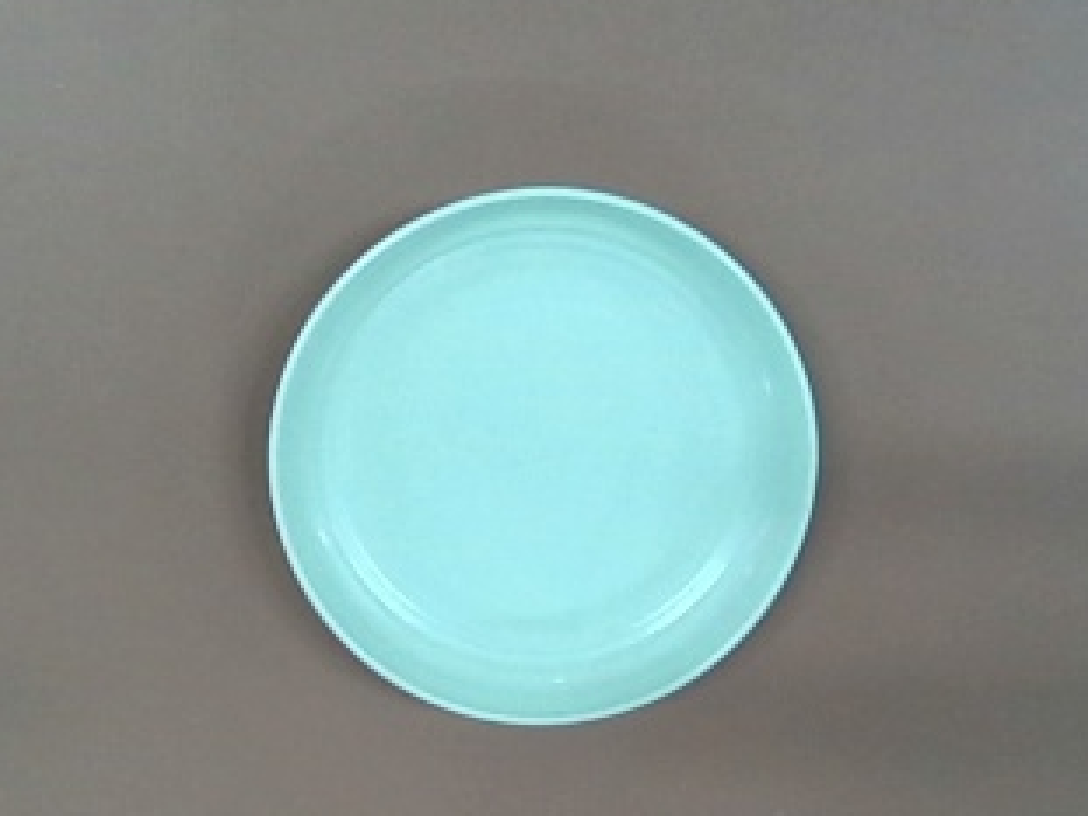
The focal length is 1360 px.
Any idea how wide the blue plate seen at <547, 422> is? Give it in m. 0.199m
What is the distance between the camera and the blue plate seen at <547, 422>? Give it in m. 0.508m
